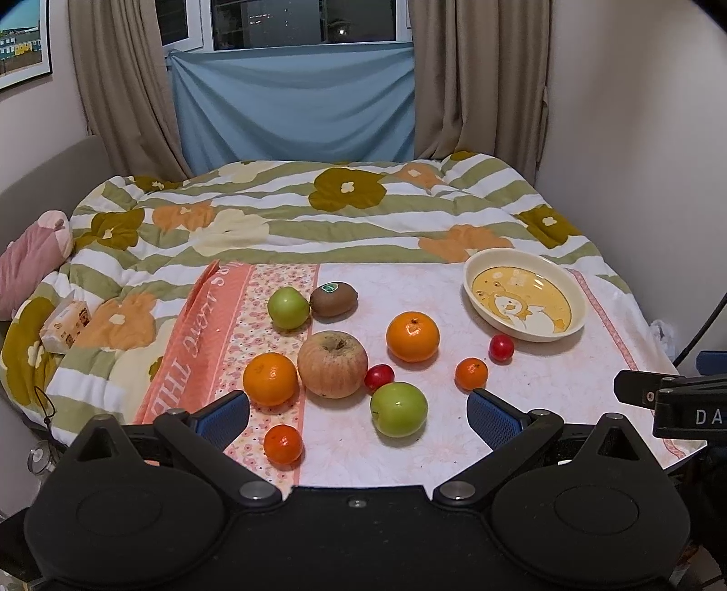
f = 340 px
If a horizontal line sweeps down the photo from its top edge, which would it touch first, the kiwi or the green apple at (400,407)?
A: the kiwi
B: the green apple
A
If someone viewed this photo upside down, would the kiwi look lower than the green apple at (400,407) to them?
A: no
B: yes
B
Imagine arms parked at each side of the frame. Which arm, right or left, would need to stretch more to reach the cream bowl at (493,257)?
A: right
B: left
B
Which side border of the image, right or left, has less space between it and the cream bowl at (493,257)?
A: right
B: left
A
